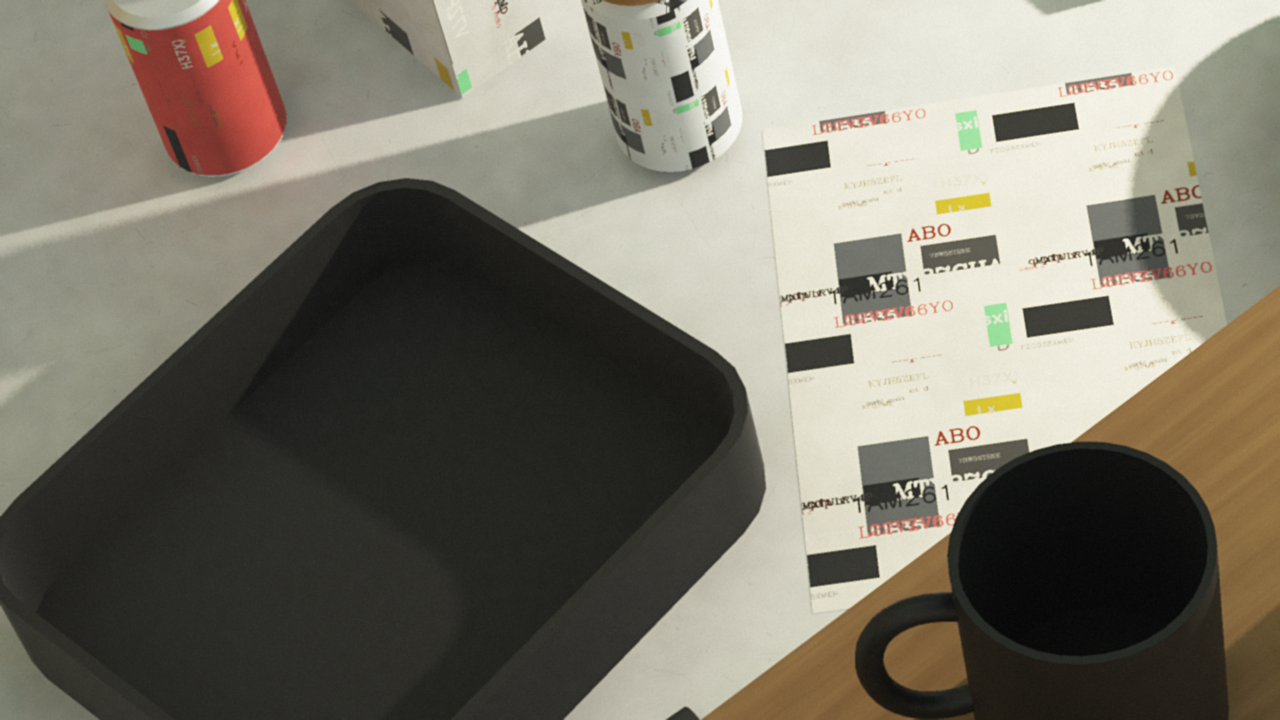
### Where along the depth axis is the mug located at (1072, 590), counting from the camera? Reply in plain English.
The camera sees the mug located at (1072, 590) at a depth of 1.27 metres.

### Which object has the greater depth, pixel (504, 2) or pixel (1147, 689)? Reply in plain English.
Between pixel (504, 2) and pixel (1147, 689), the more distant from the lens is pixel (504, 2).

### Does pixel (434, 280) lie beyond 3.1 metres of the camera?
No

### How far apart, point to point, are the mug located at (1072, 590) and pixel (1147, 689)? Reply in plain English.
The real-world distance between the mug located at (1072, 590) and pixel (1147, 689) is approximately 0.10 metres.

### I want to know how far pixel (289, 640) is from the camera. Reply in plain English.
Measured from the camera, pixel (289, 640) is 1.68 metres away.

